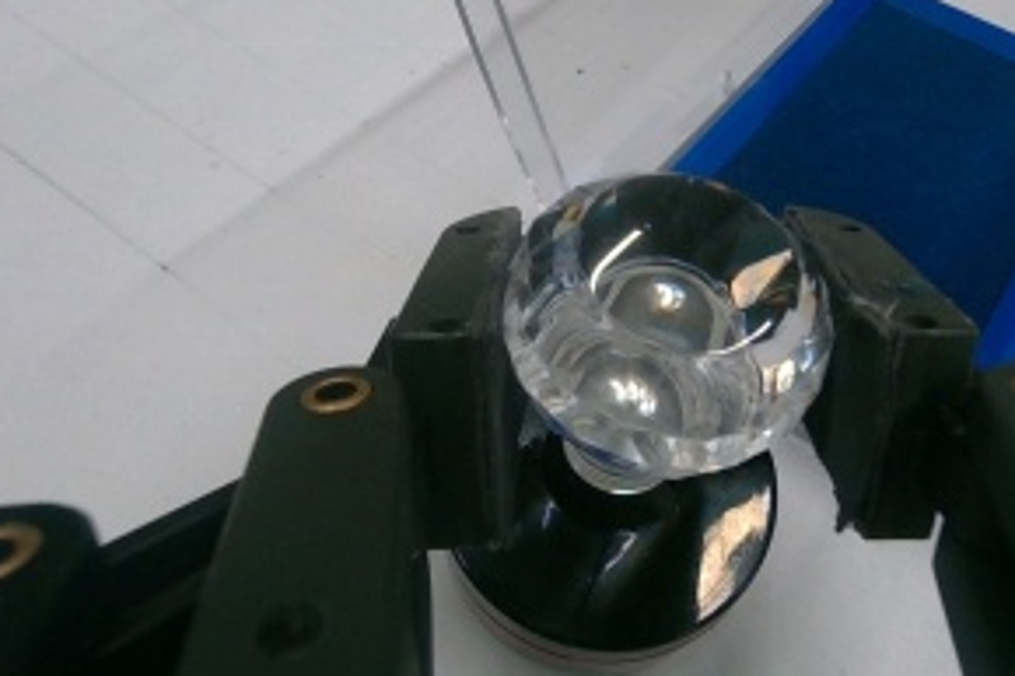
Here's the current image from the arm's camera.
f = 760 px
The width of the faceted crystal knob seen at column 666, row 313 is 0.04 meters.
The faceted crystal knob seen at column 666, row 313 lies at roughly 0.10 meters from the camera.
